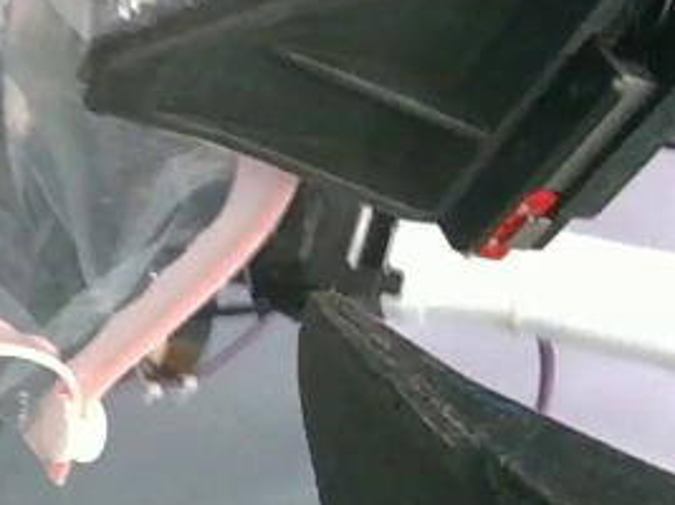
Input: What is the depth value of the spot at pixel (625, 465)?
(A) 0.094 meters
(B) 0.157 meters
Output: (A)
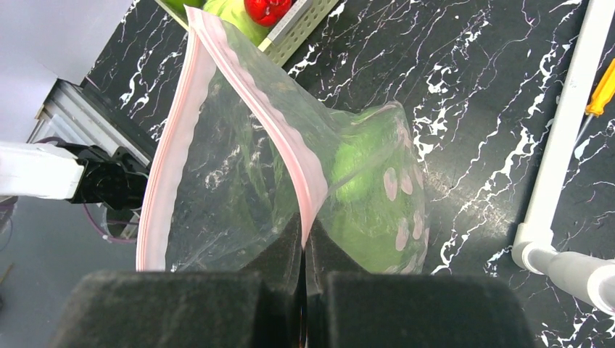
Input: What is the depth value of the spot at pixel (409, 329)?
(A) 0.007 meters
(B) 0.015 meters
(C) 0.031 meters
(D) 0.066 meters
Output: (C)
